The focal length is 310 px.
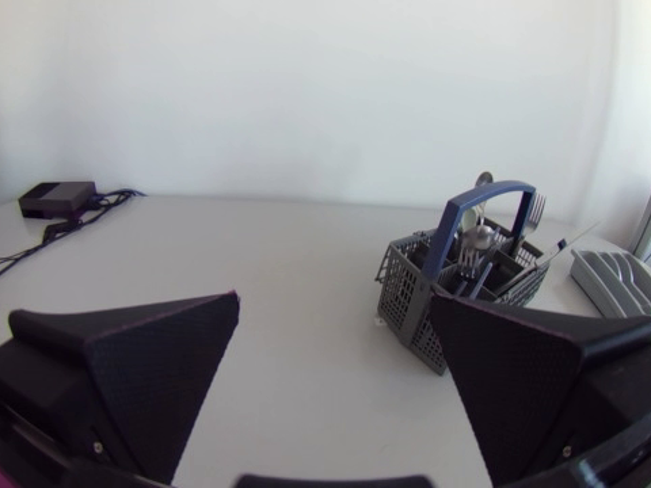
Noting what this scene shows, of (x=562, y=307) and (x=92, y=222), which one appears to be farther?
(x=92, y=222)

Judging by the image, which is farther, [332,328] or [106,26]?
[106,26]

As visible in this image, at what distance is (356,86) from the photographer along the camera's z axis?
603 mm

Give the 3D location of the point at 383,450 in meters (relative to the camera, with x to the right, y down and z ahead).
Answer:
(0.057, 0.215, 0.262)

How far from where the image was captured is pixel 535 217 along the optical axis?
0.41m

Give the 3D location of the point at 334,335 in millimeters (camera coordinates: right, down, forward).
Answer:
(11, 123, 399)

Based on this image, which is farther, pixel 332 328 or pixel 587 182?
pixel 587 182

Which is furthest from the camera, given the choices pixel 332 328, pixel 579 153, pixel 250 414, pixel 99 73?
pixel 579 153

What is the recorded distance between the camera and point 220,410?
0.29m

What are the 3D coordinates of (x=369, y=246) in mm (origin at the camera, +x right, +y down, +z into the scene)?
(85, 4, 592)

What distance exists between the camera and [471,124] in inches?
25.75

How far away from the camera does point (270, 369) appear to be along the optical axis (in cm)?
34.4

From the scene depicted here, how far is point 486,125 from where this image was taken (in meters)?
0.66

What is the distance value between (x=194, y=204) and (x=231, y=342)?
426 mm

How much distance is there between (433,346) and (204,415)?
274mm

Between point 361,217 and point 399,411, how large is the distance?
1.502ft

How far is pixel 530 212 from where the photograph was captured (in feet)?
1.30

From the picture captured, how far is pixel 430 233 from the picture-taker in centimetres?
41.0

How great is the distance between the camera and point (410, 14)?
0.51 m

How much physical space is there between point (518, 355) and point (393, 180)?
27.54 inches

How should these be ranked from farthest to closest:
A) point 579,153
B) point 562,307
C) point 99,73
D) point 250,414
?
1. point 579,153
2. point 99,73
3. point 562,307
4. point 250,414

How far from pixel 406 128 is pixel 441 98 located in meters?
0.11

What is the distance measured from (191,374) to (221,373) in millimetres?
286
